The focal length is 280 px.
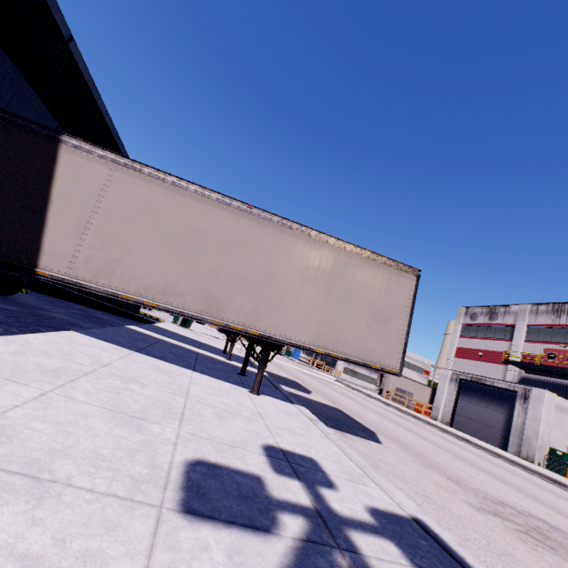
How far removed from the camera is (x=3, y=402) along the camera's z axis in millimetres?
2193

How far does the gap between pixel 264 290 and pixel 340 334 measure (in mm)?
2113

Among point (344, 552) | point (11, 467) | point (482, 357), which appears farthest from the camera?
point (482, 357)

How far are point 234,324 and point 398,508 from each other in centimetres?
415

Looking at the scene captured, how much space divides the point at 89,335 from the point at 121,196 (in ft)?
9.61

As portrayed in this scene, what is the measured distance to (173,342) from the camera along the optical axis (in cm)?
1009

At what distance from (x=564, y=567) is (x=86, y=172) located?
10.2m

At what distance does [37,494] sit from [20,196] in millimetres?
6056

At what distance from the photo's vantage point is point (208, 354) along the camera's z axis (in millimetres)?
10344

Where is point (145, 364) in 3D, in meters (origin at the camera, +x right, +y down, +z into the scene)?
(-2.53, 1.46, 5.18)

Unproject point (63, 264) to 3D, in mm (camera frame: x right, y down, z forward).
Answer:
(-4223, -382, 5438)

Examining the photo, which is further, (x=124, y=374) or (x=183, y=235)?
(x=183, y=235)

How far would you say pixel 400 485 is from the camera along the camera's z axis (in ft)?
15.7

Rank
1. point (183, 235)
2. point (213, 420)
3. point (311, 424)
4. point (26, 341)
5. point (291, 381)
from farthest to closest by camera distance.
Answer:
1. point (291, 381)
2. point (183, 235)
3. point (311, 424)
4. point (26, 341)
5. point (213, 420)

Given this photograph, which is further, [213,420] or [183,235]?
[183,235]

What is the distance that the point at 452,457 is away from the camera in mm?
10008

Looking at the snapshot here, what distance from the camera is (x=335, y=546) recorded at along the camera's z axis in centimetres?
198

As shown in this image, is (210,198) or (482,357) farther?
(482,357)

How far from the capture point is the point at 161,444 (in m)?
2.49

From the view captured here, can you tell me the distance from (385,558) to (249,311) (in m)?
4.67

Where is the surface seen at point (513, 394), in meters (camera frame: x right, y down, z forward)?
(17.46, 8.41, 21.61)

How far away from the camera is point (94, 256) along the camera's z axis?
559cm

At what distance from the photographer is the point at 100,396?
3.01m
